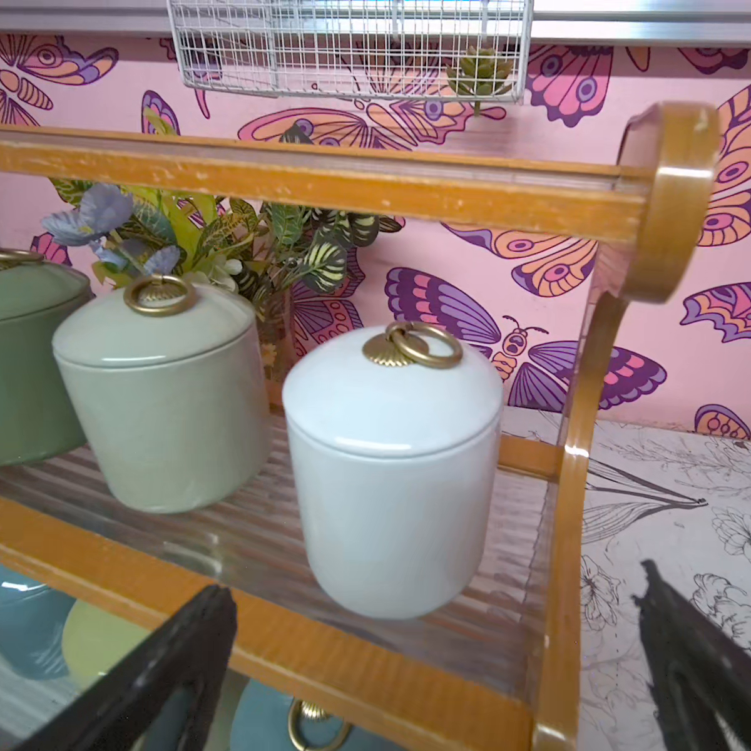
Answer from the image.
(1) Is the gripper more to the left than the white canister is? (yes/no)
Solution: no
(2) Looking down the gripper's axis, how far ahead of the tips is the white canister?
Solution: 3.4 cm
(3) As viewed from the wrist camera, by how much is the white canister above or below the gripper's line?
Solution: up 1.0 cm
